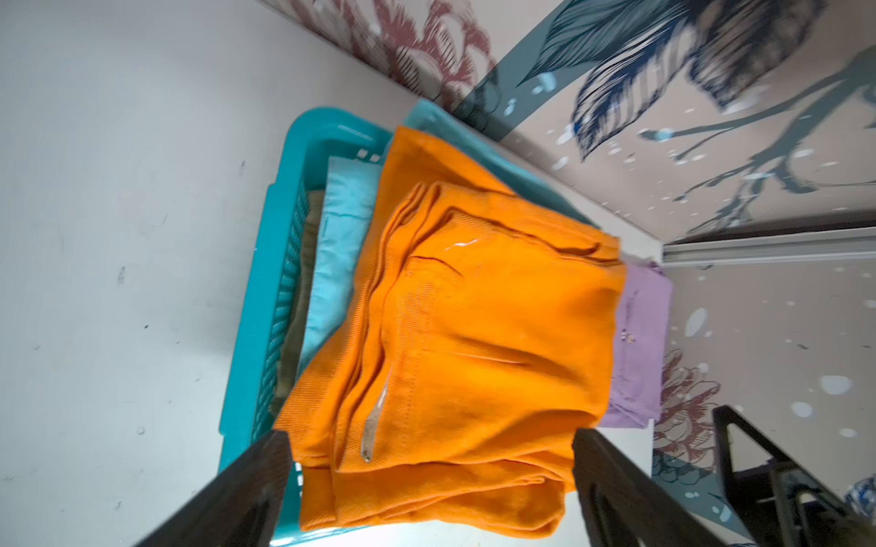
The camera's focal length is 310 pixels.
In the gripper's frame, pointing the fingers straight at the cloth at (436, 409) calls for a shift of 2 millimetres right and 108 millimetres down.
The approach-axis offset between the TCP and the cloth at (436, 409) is 102 millimetres.
